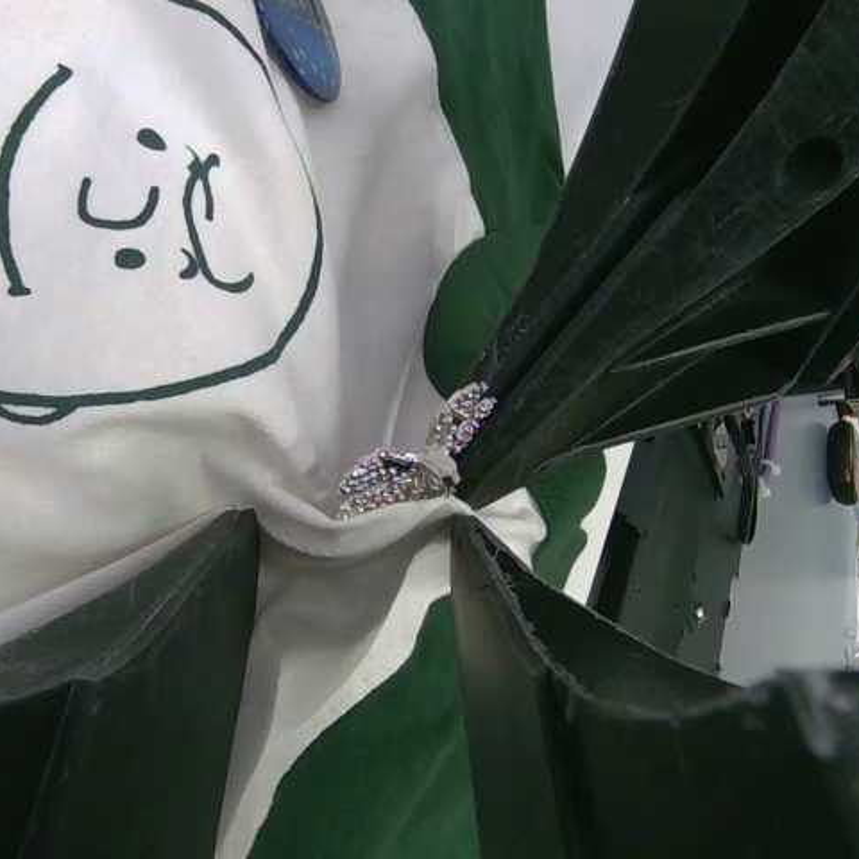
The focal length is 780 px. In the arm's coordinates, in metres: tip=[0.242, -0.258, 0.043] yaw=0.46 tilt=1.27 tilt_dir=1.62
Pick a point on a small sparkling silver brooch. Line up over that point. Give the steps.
Small sparkling silver brooch: pixel (408, 466)
Going straight down, the gripper lands at: (234, 532)
Error right in the image ≈ 0.011 m
Error up in the image ≈ 0.013 m
Image right, in the arm's axes = (cos(yaw), sin(yaw)) = (cos(0.46), sin(0.46)) = (0.896, 0.444)
Image up, in the arm's axes = (-sin(yaw), cos(yaw)) = (-0.444, 0.896)
Move = error right × image right + error up × image up = 0.011 × (0.896, 0.444) + 0.013 × (-0.444, 0.896) = (0.004, 0.017) m
New position = tip + move = (0.242, -0.258) + (0.004, 0.017) = (0.246, -0.241) m
Length of the move = √(0.004² + 0.017²) = 0.017 m
Already lined up (within 0.02 m)? 0.017 < 0.02, so yes
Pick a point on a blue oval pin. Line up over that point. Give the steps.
Blue oval pin: pixel (301, 45)
Going straight down, the gripper lands at: (234, 532)
Error right in the image ≈ 0.008 m
Error up in the image ≈ 0.121 m
Image right, in the arm's axes = (cos(yaw), sin(yaw)) = (cos(0.46), sin(0.46)) = (0.896, 0.444)
Image up, in the arm's axes = (-sin(yaw), cos(yaw)) = (-0.444, 0.896)
Move = error right × image right + error up × image up = 0.008 × (0.896, 0.444) + 0.121 × (-0.444, 0.896) = (-0.047, 0.112) m
New position = tip + move = (0.242, -0.258) + (-0.047, 0.112) = (0.195, -0.146) m
Length of the move = √((-0.047)² + 0.112²) = 0.121 m
Already lined up (within 0.02 m)? 0.121 ≥ 0.02, so no
